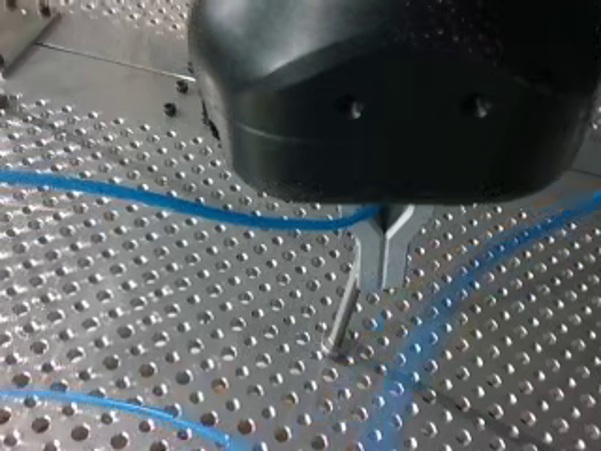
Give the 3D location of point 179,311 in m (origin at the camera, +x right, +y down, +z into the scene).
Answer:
(-0.072, 0.051, 0.347)

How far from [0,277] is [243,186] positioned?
0.535ft

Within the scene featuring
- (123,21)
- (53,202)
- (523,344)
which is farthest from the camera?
(123,21)

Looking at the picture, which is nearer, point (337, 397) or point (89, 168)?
point (337, 397)

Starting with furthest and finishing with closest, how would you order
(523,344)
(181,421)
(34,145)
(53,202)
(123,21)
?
(123,21)
(34,145)
(53,202)
(523,344)
(181,421)

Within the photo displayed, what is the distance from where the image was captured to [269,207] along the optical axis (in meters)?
0.413

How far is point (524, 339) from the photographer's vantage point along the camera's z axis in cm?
36.3

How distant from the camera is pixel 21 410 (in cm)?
29.9

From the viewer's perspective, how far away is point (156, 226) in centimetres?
38.7

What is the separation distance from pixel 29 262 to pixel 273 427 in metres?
0.180

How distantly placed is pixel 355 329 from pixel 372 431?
63 mm

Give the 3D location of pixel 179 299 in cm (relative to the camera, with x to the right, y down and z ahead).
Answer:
(-7.3, 4.5, 35.2)

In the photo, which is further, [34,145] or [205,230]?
[34,145]

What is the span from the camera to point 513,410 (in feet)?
1.082

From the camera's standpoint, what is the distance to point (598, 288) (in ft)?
1.313

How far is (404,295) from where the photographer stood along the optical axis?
0.374m

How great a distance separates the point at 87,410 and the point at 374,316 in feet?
0.564

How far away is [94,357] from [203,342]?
58 mm

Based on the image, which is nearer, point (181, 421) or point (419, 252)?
point (181, 421)

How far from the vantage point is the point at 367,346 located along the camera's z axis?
346 mm

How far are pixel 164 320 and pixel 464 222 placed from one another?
0.229 m

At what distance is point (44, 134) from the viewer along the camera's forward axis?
429mm

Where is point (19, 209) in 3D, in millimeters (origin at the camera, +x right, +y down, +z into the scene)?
(-180, -10, 381)
